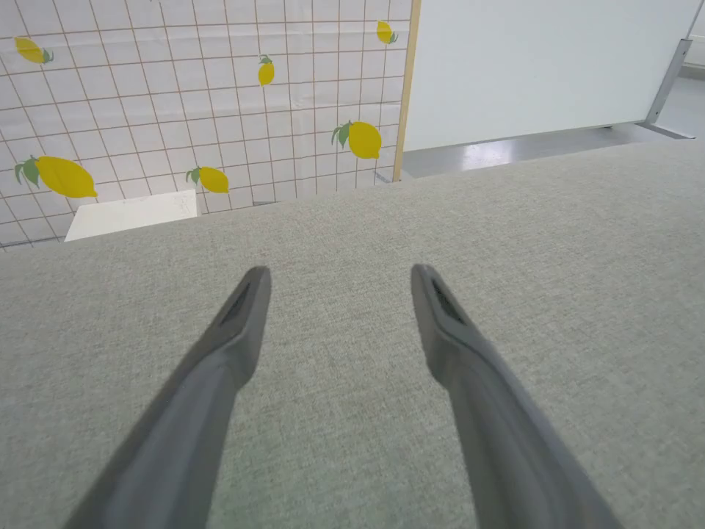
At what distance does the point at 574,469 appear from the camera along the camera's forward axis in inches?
2.68

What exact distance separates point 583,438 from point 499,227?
0.15m

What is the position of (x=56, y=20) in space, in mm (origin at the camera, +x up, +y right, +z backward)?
(365, -440, -476)

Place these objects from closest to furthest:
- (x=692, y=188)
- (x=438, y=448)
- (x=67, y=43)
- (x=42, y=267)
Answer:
(x=438, y=448) → (x=42, y=267) → (x=692, y=188) → (x=67, y=43)

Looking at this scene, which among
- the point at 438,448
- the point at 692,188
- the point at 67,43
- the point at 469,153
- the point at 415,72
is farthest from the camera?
the point at 469,153

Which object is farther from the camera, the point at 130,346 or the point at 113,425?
the point at 130,346

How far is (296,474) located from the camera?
12.6 centimetres

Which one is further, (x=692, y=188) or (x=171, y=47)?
(x=171, y=47)

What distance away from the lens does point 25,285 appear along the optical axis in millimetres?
196

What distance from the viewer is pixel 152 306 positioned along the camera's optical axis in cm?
18.6

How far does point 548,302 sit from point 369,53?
654 millimetres

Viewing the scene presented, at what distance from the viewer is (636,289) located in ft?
0.67

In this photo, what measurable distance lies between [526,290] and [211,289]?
173 mm

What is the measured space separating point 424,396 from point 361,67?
2.297ft

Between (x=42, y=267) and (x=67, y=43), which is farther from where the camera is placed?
(x=67, y=43)

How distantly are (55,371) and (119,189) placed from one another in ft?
2.07

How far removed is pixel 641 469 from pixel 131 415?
19.2cm

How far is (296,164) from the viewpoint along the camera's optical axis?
0.77 m

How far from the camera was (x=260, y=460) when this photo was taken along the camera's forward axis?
0.13 metres

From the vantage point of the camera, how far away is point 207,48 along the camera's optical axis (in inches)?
22.71

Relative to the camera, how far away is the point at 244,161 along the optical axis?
2.368 ft

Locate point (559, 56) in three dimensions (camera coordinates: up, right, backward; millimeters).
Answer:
(620, 616, -1076)

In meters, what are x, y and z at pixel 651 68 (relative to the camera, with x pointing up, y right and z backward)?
(0.679, 1.038, -1.250)
